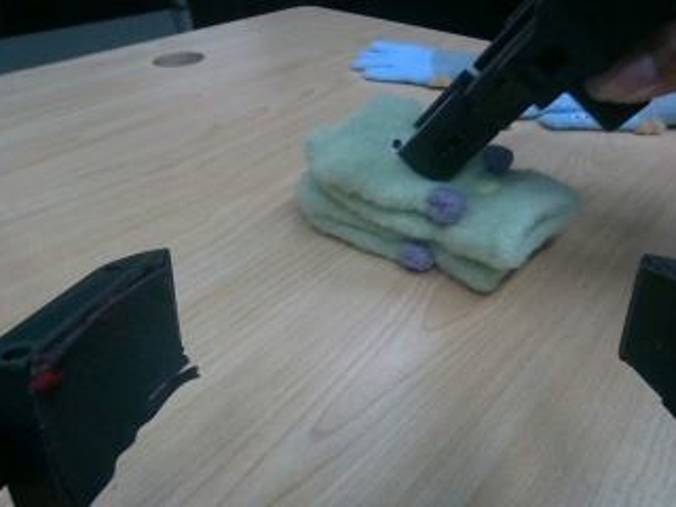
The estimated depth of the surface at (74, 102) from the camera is 37.8 centimetres.
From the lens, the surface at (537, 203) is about 18.5 centimetres away.
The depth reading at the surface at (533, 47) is 13.2 centimetres.
